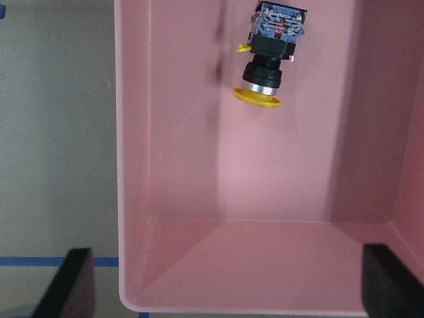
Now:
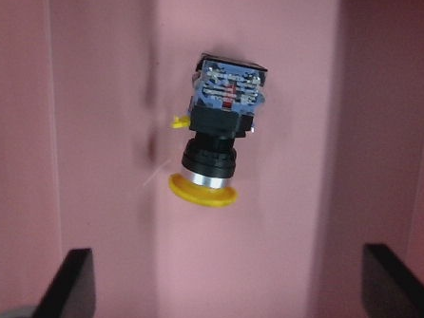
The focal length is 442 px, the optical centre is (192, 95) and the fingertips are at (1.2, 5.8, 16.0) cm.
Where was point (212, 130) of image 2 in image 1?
[266, 53]
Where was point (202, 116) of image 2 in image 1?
[260, 42]
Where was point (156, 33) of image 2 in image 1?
out of view
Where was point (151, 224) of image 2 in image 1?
[216, 125]
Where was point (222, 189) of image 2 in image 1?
[271, 96]
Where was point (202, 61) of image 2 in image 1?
[260, 4]
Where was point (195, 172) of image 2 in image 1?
[253, 83]
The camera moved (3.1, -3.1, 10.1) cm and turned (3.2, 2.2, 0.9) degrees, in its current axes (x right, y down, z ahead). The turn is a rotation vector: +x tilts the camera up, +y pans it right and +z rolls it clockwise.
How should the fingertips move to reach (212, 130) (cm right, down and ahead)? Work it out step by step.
Match in image 1: (266, 53)
Lens distortion: small
Corrected for the turn = (266, 53) rotated by (-3.2, -2.2, -0.9) degrees = (248, 77)
Shift in y = 77 - 130 = -53 px
Pixels from centre = 77 - 95 = -18 px
Depth = (focal length * move down - pixels from centre * move ahead) / shift = (442 * (-3.1) - (-18) * 10.1) / (-53) = (-1370.2 - (-181.8)) / (-53) = -1188.4 / (-53) = 22.4 cm
Right of the camera = (x - centre x) * depth / focal length = (212 - 192) * 22.4 / 442 = 1.0 cm
Down from the camera = (y - centre y) * depth / focal length = (130 - 95) * 22.4 / 442 = 1.8 cm
Offset = (right, down, depth) - fingertips = (1.0, 1.8, 22.4) - (1.2, 5.8, 16.0) = (-0.2, -4.0, 6.4) cm
Between the fingers? no
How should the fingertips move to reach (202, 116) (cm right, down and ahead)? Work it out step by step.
Match in image 1: (260, 42)
Lens distortion: small
Corrected for the turn = (260, 42) rotated by (-3.2, -2.2, -0.9) degrees = (242, 66)
Shift in y = 66 - 116 = -50 px
Pixels from centre = 66 - 95 = -29 px
Depth = (focal length * move down - pixels from centre * move ahead) / shift = (442 * (-3.1) - (-29) * 10.1) / (-50) = (-1370.2 - (-292.9)) / (-50) = -1077.3 / (-50) = 21.5 cm
Right of the camera = (x - centre x) * depth / focal length = (202 - 192) * 21.5 / 442 = 0.5 cm
Down from the camera = (y - centre y) * depth / focal length = (116 - 95) * 21.5 / 442 = 1.0 cm
Offset = (right, down, depth) - fingertips = (0.5, 1.0, 21.5) - (1.2, 5.8, 16.0) = (-0.7, -4.8, 5.5) cm
Between the fingers? no
